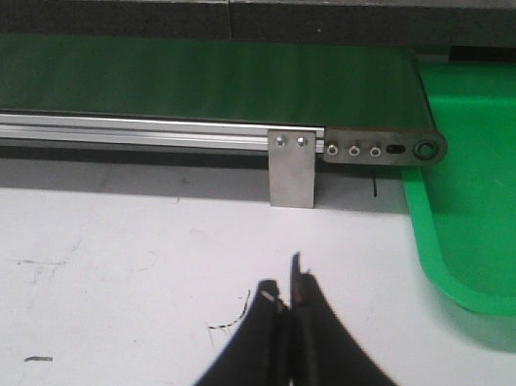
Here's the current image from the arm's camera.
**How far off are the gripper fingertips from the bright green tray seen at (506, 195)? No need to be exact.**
31 cm away.

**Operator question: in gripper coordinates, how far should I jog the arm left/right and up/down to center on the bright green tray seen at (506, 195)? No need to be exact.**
Move 17 cm right and 7 cm down.

